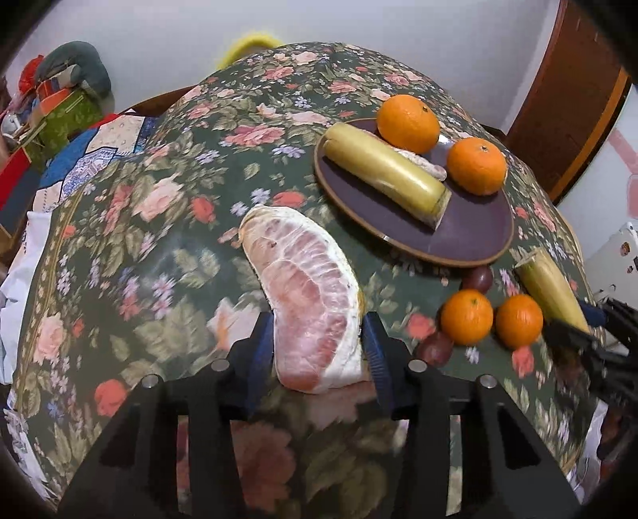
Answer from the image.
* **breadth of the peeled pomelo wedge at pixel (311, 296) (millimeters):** 47
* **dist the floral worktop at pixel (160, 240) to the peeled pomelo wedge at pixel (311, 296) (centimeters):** 10.4
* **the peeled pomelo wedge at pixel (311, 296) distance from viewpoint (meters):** 0.117
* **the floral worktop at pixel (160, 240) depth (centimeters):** 13.3
